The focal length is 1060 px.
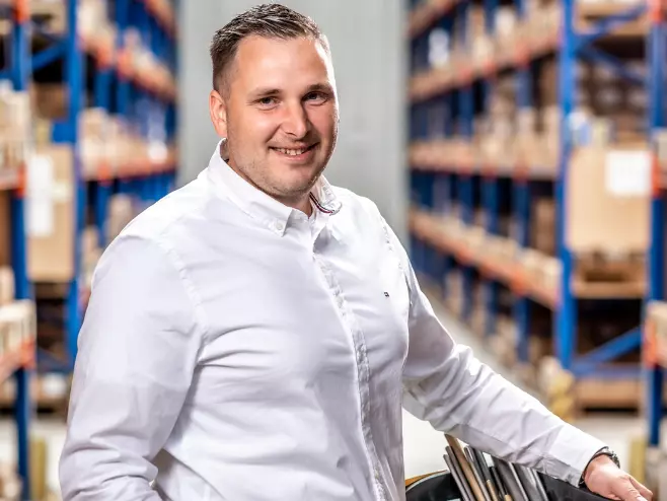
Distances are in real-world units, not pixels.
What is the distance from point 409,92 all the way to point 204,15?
105 inches

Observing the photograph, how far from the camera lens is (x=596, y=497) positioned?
5.82 feet

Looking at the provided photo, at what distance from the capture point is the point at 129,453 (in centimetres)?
155

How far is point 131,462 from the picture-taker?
5.10 feet

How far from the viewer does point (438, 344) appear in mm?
2066

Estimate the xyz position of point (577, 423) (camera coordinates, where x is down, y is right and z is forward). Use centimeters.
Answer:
(97, 137, 598)

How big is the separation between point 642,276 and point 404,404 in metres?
4.22

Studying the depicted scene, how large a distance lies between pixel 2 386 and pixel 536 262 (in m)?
3.22

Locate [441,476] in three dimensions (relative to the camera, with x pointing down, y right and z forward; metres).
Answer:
(0.41, 0.20, 1.93)

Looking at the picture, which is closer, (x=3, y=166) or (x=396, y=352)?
(x=396, y=352)

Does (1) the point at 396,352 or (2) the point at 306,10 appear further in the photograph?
(2) the point at 306,10

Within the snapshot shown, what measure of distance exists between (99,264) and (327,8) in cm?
1141

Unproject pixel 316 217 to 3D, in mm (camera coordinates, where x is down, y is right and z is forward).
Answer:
(-57, -29, 1830)

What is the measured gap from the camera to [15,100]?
4.10 m

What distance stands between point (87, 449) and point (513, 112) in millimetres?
6877

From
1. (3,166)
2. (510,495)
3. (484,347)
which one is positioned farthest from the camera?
(484,347)

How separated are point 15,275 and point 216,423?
2978 mm

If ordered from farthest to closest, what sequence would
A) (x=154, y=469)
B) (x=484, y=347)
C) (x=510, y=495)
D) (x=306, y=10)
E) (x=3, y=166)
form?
(x=306, y=10) → (x=484, y=347) → (x=3, y=166) → (x=510, y=495) → (x=154, y=469)

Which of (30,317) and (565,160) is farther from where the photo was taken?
(565,160)

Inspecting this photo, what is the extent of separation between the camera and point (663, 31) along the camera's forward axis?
4.78 meters

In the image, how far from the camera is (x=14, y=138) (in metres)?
4.07

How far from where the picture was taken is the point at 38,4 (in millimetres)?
5973

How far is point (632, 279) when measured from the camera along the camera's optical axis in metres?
6.06
